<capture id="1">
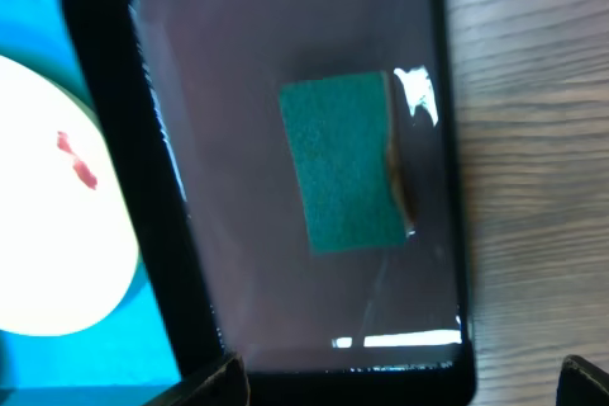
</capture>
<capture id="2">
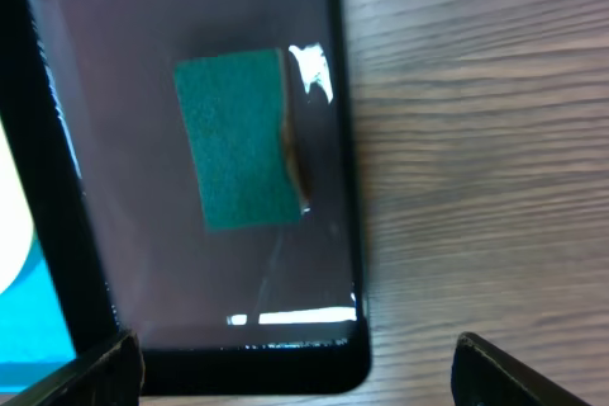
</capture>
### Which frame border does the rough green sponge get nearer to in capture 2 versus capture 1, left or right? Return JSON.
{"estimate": "left"}

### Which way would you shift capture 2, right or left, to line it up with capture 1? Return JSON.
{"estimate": "right"}

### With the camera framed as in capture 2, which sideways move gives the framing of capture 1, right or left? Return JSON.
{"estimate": "left"}

